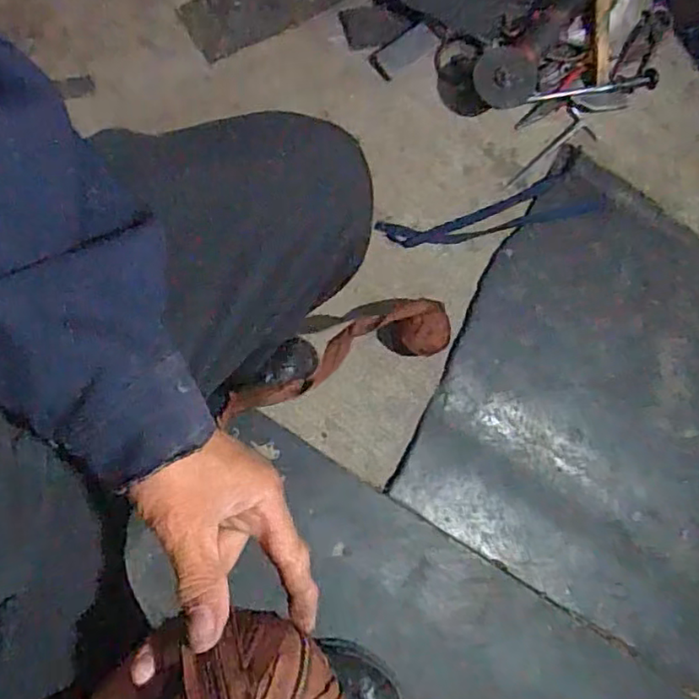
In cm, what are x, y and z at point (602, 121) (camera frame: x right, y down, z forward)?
(37.3, -33.8, 92.1)

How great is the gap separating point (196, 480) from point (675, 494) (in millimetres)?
764

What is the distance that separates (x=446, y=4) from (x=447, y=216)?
0.310 meters

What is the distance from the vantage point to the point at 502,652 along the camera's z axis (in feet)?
2.680

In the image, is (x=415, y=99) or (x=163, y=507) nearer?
(x=163, y=507)

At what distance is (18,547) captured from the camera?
344 millimetres

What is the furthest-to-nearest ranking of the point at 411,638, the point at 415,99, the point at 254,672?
the point at 415,99, the point at 411,638, the point at 254,672

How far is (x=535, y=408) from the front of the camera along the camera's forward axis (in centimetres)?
87.4

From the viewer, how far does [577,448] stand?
86.5 centimetres

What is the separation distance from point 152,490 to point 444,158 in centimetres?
72.5

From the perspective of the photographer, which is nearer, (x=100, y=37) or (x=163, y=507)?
(x=163, y=507)

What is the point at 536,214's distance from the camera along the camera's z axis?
2.960 ft

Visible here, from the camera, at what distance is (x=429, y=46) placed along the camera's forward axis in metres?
0.899

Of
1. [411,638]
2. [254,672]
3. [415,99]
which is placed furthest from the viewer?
[415,99]

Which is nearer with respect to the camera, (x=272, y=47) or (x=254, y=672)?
(x=254, y=672)

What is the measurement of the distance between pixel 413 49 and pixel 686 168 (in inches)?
17.33

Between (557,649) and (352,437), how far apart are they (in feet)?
1.220

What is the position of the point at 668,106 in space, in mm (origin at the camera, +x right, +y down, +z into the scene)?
(475, -362, 932)

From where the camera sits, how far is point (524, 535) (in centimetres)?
83.9

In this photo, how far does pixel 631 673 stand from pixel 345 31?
3.126 ft

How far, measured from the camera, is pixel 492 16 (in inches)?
35.43

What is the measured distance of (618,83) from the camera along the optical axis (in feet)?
3.005

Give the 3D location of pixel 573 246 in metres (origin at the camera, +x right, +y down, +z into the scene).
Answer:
(0.321, -0.149, 0.899)
